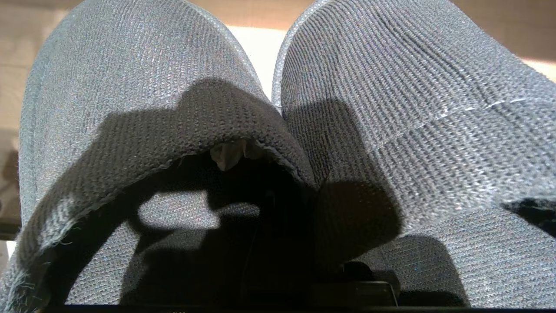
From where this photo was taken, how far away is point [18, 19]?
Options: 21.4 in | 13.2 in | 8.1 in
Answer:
21.4 in
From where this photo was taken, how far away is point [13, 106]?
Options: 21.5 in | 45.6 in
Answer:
21.5 in
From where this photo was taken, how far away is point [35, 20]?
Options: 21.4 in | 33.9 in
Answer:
21.4 in
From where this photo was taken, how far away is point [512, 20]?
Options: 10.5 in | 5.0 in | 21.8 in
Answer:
21.8 in
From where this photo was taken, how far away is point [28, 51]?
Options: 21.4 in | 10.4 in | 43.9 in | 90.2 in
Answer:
21.4 in
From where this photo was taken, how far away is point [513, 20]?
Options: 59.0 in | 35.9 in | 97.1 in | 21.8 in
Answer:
21.8 in
